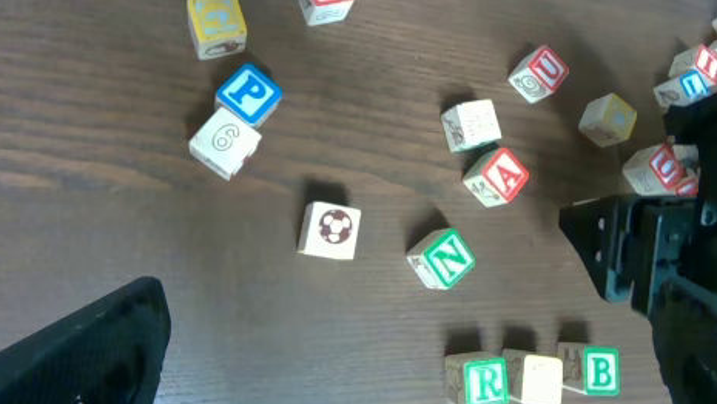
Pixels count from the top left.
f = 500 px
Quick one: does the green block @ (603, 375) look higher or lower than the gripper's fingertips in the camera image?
lower
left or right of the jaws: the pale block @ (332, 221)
left
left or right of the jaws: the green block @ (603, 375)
right
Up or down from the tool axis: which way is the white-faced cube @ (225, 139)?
down
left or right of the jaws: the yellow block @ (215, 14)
left
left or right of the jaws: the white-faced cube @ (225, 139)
left
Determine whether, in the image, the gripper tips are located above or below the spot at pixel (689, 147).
below
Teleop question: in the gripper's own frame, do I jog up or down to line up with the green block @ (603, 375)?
down
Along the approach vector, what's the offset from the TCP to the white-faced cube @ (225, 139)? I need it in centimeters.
~19cm
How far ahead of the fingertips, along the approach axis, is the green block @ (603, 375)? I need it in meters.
~0.16m
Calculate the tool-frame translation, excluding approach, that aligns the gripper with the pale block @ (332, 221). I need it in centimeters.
left by 4cm, down by 11cm
